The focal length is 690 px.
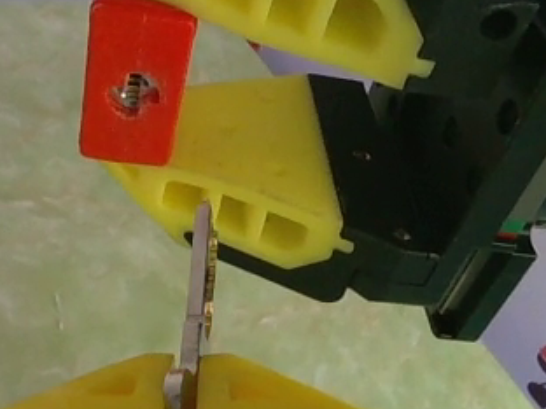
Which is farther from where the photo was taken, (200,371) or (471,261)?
(471,261)

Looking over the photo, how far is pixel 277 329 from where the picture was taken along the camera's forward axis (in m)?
0.537

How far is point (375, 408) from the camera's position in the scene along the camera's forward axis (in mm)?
545

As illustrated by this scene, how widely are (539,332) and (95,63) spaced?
628 mm

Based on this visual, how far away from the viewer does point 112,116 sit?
5.49 inches

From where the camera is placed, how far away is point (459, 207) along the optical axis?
0.483 feet

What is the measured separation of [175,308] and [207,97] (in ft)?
1.129

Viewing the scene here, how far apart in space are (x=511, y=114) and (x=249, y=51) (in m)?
0.648

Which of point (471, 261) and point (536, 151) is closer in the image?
point (536, 151)

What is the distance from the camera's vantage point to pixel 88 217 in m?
0.501

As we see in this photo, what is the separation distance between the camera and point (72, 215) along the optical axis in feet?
1.621

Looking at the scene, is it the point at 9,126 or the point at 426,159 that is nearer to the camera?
the point at 426,159

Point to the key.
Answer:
[195, 301]

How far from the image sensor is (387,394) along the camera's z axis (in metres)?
0.561

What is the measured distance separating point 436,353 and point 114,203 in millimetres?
303

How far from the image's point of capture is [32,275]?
44.7 cm

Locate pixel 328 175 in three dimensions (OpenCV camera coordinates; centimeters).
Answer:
(1.2, -0.7, 16.1)

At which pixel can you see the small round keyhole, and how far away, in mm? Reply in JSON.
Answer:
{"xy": [139, 88], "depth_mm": 135}

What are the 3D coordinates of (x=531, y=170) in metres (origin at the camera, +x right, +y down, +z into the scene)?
(0.048, -0.007, 0.135)
